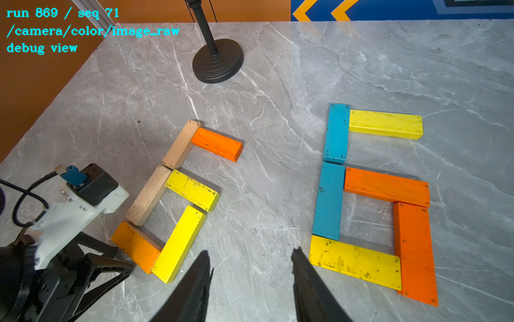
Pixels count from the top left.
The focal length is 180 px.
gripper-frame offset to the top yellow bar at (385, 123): Right: 189 mm; up: 13 mm; forward: 188 mm.
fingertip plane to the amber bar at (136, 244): 118 mm.
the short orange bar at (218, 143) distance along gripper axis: 217 mm.
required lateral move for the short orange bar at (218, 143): Left.
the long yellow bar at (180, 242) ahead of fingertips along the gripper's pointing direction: 111 mm.
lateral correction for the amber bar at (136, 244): Left.
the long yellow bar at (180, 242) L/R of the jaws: Left.
